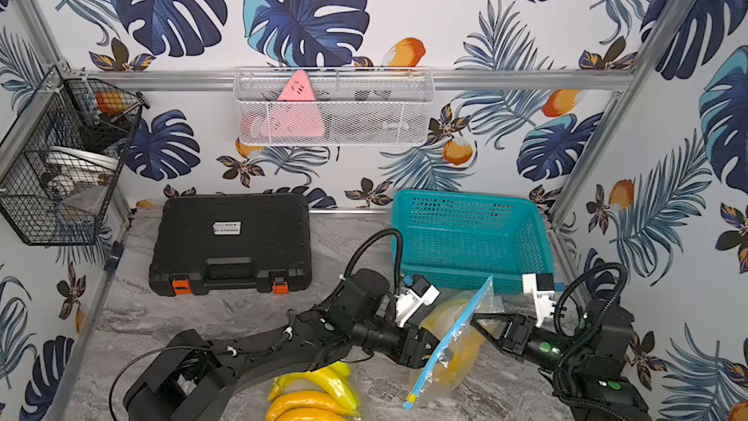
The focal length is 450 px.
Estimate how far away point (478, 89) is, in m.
0.996
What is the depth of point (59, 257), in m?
0.981
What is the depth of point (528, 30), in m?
0.890
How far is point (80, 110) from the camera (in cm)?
98.9
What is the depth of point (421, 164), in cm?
115.6
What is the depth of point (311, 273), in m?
1.050
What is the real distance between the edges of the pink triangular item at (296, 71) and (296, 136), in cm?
12.7
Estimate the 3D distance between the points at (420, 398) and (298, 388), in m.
0.288
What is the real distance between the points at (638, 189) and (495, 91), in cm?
36.4
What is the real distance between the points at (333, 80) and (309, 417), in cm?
67.4
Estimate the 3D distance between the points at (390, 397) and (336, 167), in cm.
58.6
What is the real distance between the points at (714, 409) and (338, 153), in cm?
88.9
